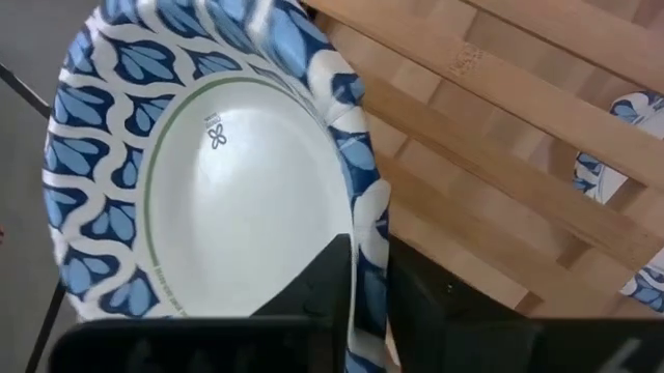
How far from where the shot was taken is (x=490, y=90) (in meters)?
0.127

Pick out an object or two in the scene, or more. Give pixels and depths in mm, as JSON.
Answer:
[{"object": "slatted shelf", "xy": [498, 177], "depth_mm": 130}, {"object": "patterned bowl", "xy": [208, 177], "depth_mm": 167}]

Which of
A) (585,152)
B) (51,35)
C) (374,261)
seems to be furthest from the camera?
(51,35)

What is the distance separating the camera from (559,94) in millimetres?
119

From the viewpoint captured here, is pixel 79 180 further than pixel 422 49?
Yes

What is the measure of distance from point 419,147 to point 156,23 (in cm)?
11.5

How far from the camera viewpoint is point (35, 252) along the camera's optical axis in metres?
1.865

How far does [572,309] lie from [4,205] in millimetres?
2649

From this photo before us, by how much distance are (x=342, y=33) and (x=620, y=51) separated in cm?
10.0

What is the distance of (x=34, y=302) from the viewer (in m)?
1.937

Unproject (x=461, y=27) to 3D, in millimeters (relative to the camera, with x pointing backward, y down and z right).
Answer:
(-127, -62, 48)

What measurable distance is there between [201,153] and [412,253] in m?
0.122

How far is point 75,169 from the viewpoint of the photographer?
0.157 m

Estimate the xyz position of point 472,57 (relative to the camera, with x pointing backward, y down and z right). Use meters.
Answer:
(-0.127, -0.050, 0.052)

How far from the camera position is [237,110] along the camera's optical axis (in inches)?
6.11

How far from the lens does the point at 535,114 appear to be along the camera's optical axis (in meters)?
0.123

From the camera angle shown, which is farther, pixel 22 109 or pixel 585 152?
pixel 22 109

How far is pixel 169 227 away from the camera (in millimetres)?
174
